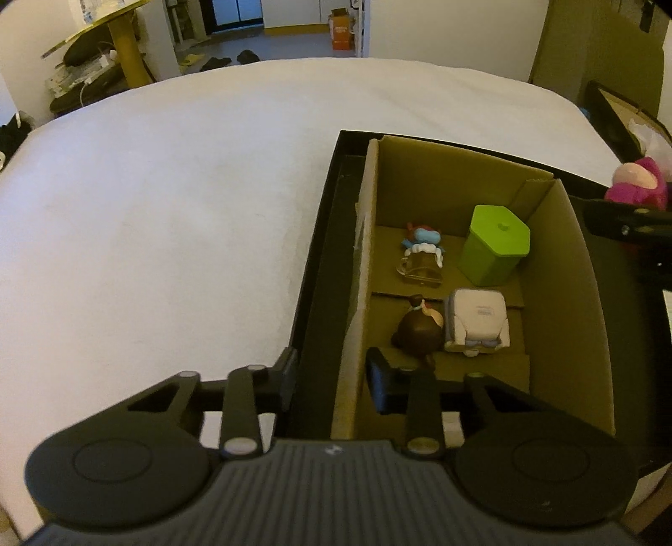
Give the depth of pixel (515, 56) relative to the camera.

42.8 inches

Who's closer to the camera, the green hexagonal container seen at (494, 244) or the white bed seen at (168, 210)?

the green hexagonal container

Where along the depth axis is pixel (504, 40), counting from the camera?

40.1 inches

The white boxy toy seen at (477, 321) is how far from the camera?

7.3 inches

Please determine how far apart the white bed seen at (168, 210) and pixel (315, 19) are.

98.0 inches

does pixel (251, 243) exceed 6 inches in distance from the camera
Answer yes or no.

yes

